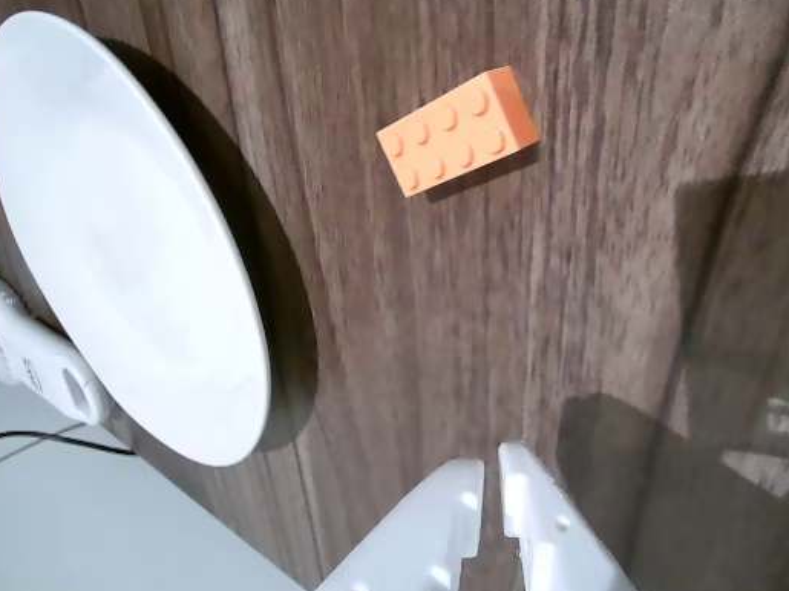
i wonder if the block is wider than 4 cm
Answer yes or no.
no
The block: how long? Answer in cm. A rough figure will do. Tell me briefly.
About 3 cm.
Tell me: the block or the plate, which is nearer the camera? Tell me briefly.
the block
